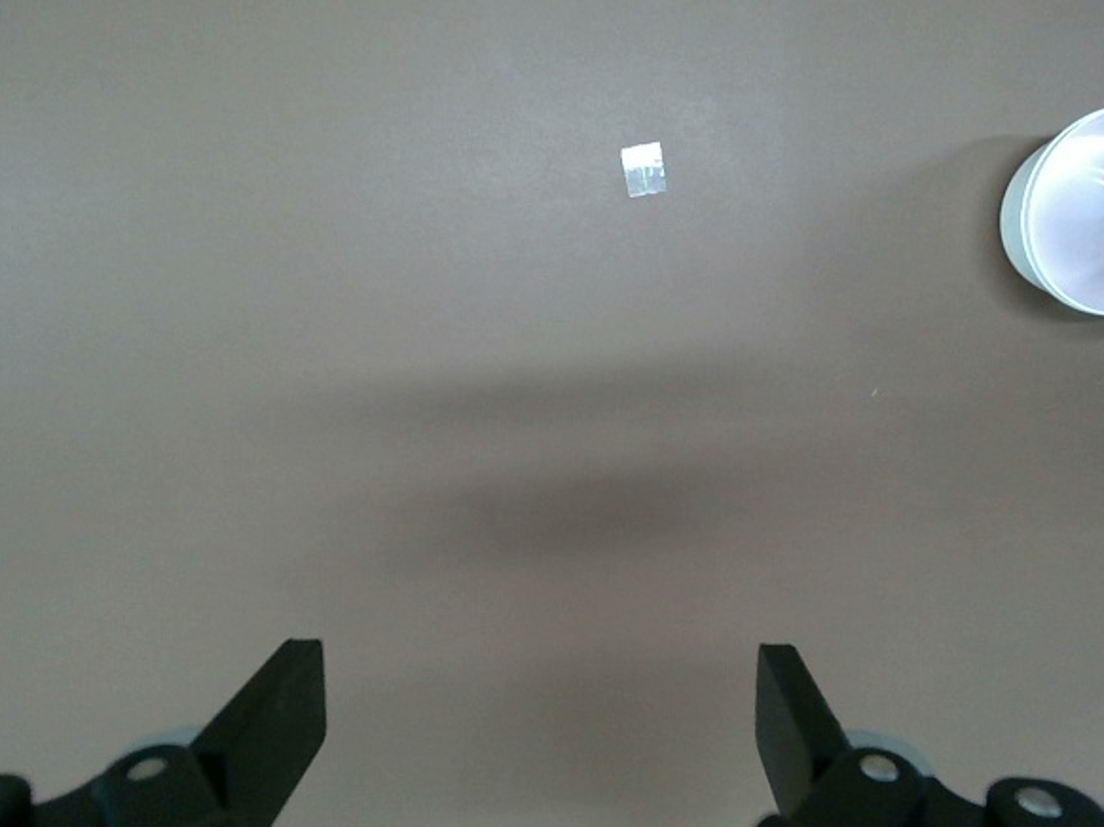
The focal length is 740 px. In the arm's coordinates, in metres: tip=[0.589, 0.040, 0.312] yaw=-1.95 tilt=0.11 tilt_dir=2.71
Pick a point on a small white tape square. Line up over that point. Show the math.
Small white tape square: pixel (642, 169)
Spot straight below the gripper: (577, 377)
Error right in the image ~ 0.044 m
Error up in the image ~ 0.130 m
Image right, in the arm's axes = (cos(yaw), sin(yaw)) = (cos(-1.95), sin(-1.95)) = (-0.370, -0.929)
Image up, in the arm's axes = (-sin(yaw), cos(yaw)) = (0.929, -0.370)
Move = error right * image right + error up * image up = 0.044 * (-0.370, -0.929) + 0.130 * (0.929, -0.370) = (0.104, -0.089) m
Goal = tip + move = (0.589, 0.040) + (0.104, -0.089) = (0.693, -0.049) m
Length of the move = sqrt(0.104**2 + (-0.089)**2) = 0.137 m
Lined up before the move (within 0.02 m)? 0.137 >= 0.02, so no
